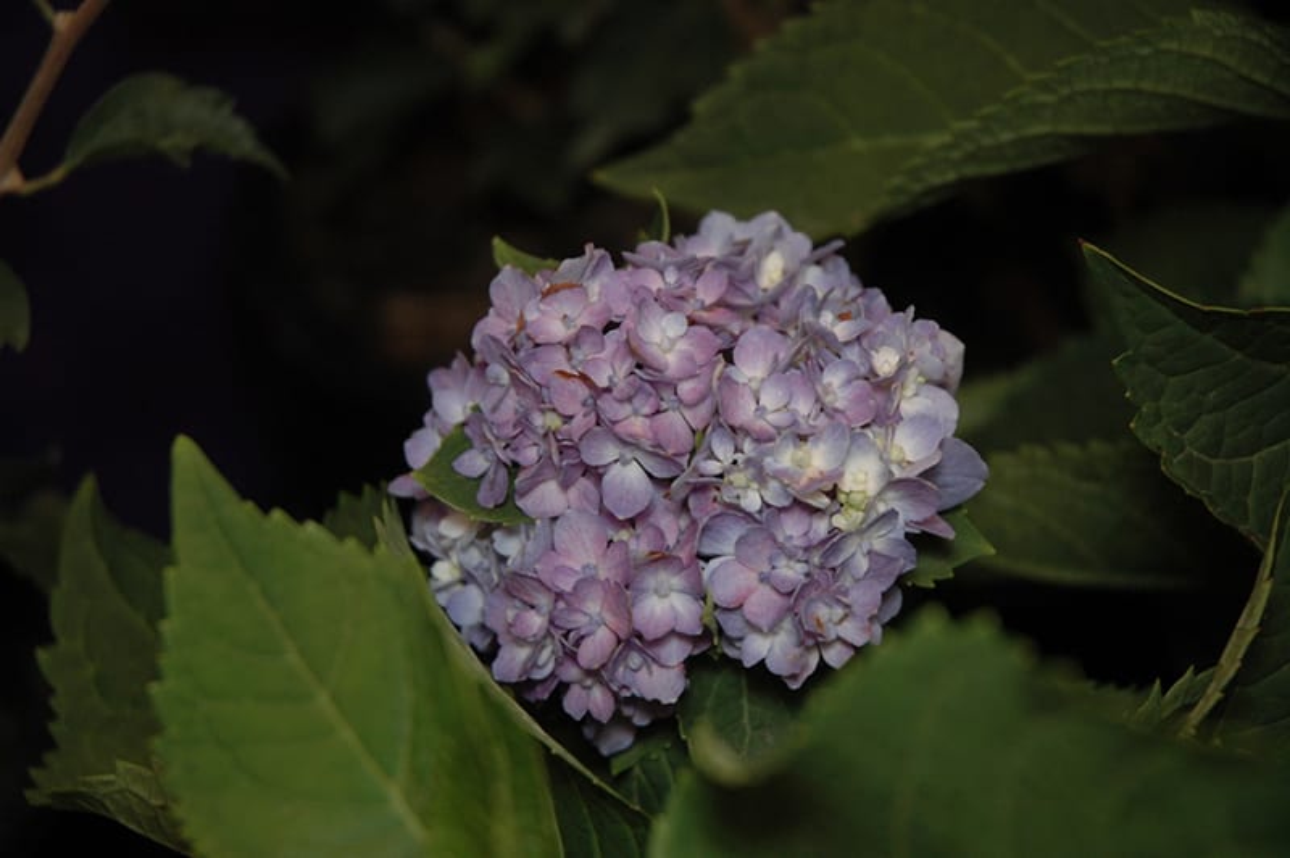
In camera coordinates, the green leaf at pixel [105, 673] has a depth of 24.0 inches.
